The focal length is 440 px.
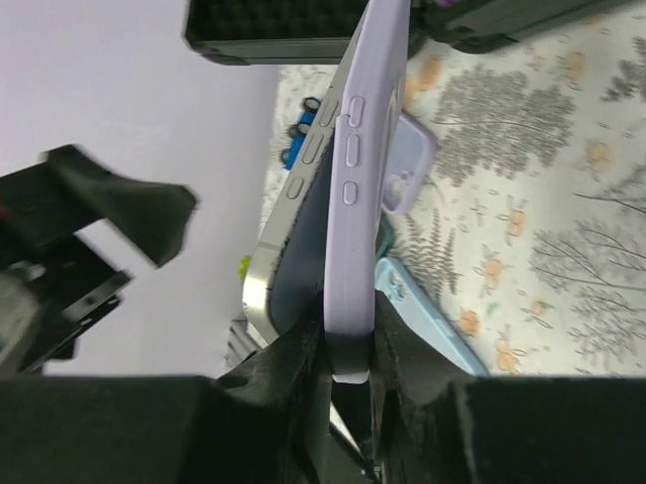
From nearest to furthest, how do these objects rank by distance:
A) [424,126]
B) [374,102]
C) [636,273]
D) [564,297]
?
[374,102]
[636,273]
[564,297]
[424,126]

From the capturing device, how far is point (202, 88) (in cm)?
78.7

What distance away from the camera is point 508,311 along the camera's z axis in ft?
0.879

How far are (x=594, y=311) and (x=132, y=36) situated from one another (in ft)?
2.555

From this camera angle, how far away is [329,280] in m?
0.114

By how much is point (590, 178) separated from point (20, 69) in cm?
77.9

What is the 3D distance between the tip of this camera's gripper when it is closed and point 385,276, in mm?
243

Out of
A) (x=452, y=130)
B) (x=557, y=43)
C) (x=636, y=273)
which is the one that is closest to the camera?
(x=636, y=273)

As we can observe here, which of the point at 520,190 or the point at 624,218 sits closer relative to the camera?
the point at 624,218

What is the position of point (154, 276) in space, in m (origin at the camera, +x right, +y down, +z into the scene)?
(-0.297, 0.062, 0.796)

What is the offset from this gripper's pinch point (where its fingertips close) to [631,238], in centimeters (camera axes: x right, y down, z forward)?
(14.3, -2.2, 5.6)

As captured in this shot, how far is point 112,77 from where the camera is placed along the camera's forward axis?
728mm

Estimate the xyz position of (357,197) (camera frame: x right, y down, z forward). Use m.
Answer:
(0.009, -0.012, 0.115)

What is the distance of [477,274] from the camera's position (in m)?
0.295

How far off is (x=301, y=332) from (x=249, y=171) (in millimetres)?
763

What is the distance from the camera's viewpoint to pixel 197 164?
80.0cm

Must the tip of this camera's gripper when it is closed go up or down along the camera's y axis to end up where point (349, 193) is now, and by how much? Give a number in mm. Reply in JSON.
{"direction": "up", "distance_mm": 33}

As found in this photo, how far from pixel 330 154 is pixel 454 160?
0.217 meters

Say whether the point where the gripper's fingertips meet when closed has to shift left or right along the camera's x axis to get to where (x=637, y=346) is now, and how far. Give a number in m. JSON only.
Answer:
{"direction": "right", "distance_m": 0.140}

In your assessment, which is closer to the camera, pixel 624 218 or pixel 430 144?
pixel 624 218

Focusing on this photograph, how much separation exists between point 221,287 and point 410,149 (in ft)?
1.878

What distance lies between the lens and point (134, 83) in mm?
743

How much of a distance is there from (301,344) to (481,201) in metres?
0.238

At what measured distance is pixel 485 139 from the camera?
0.988 ft

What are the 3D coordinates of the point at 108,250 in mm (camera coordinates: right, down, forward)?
(-360, 15, 759)

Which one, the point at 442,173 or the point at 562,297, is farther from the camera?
the point at 442,173

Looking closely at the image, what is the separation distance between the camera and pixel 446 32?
0.274 m
